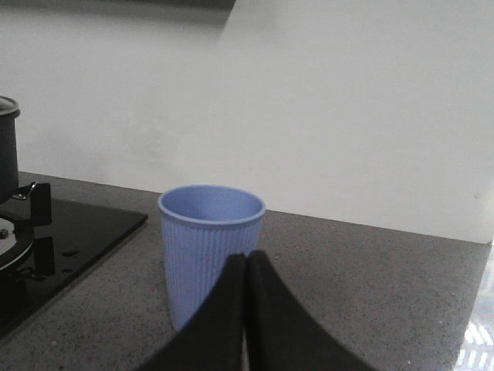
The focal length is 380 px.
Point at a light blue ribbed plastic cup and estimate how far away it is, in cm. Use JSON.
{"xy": [210, 222], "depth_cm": 25.2}
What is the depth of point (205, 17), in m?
0.539
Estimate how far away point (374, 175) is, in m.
0.549
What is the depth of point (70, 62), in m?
0.585
